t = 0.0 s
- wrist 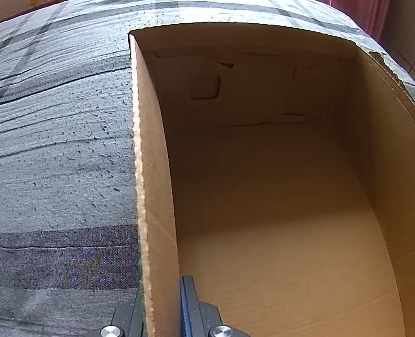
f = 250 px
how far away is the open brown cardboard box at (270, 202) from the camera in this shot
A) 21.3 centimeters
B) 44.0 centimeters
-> A) 21.3 centimeters
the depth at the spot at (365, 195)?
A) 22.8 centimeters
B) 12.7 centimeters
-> A) 22.8 centimeters
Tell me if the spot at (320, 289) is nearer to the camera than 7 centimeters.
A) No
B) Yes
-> A) No
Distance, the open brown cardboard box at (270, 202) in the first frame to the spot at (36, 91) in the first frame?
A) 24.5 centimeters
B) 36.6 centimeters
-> B) 36.6 centimeters
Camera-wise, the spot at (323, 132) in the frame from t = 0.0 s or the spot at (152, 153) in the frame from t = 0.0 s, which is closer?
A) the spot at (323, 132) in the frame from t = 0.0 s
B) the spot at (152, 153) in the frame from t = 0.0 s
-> B) the spot at (152, 153) in the frame from t = 0.0 s
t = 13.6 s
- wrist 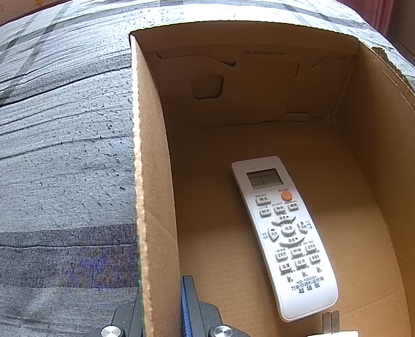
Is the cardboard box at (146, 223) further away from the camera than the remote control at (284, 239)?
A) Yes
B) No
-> B) No
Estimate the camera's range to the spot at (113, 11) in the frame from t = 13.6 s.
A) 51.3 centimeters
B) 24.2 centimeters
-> A) 51.3 centimeters
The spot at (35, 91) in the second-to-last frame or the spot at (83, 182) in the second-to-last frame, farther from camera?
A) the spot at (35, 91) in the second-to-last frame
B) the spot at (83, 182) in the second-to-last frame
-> A) the spot at (35, 91) in the second-to-last frame
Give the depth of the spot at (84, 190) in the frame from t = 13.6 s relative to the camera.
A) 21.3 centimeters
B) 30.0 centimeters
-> A) 21.3 centimeters
